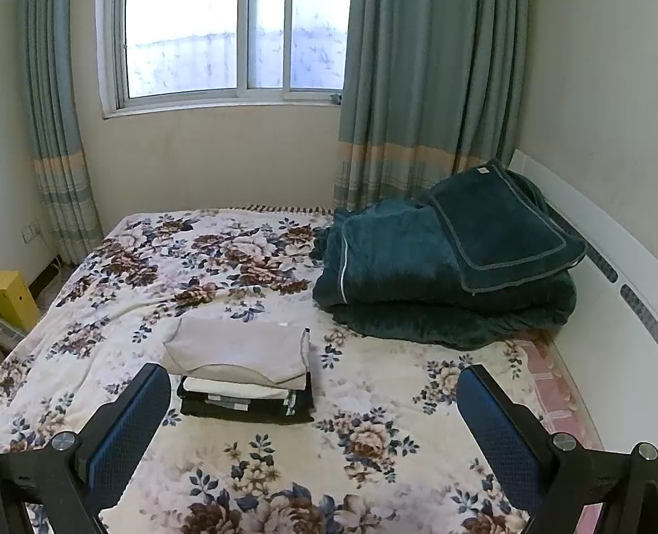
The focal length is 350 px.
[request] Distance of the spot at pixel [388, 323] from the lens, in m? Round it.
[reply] 1.13 meters, roughly.
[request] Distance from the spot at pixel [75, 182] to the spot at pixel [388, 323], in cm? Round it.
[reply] ~186 centimeters
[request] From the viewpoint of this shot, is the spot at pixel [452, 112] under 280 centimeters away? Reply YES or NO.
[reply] YES
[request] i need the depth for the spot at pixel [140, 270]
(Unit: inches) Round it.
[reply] Roughly 49 inches.
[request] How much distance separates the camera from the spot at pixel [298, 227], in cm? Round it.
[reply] That's 160 centimeters.
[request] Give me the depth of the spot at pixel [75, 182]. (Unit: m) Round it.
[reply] Approximately 1.60 meters.
